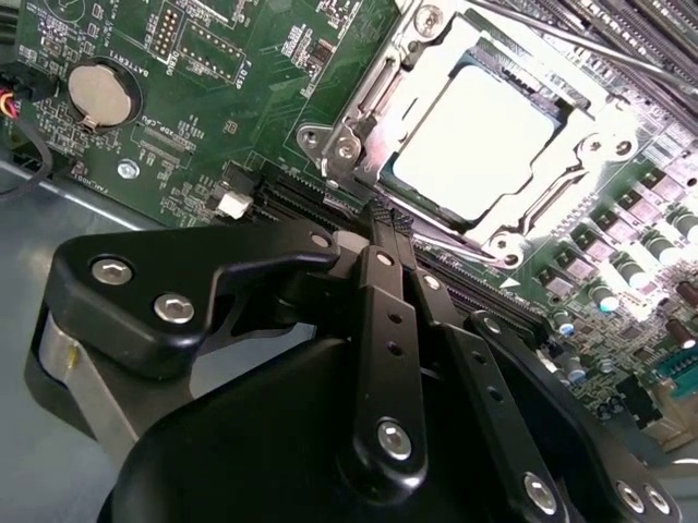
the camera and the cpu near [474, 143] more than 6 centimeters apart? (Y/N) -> Y
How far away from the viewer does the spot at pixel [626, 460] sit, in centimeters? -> Roughly 8.6 centimeters from the viewpoint.
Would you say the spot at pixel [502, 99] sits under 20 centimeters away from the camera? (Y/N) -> Y
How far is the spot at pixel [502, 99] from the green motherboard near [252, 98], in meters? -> Around 0.081 meters.
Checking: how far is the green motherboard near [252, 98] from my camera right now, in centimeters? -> Roughly 14.5 centimeters.
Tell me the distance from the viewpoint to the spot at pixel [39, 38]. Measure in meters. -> Approximately 0.137 meters.
